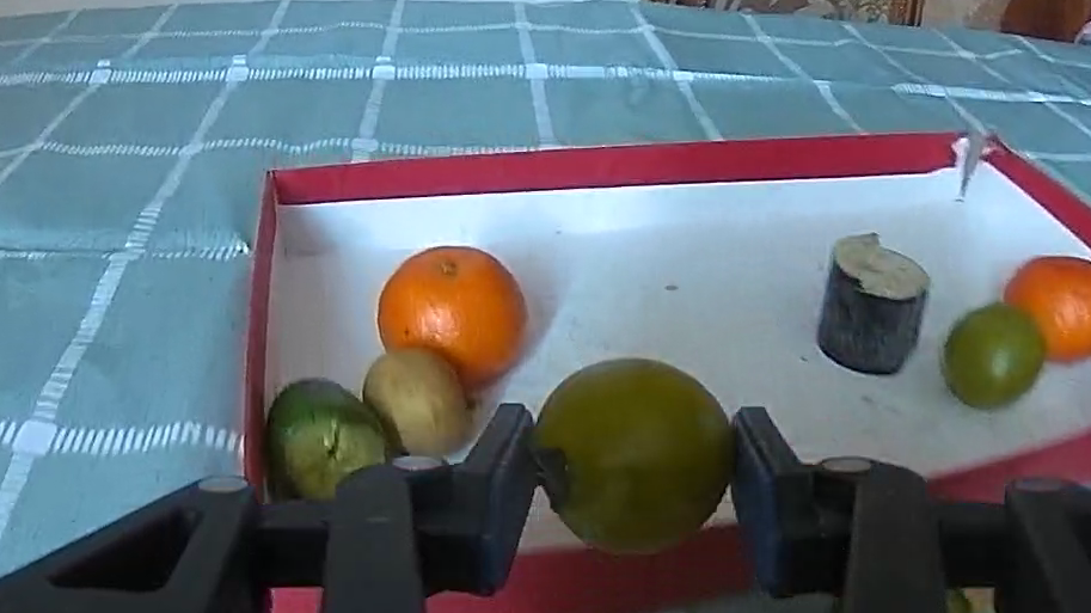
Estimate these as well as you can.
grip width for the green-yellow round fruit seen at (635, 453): 30 mm
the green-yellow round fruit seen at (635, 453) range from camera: 132 mm
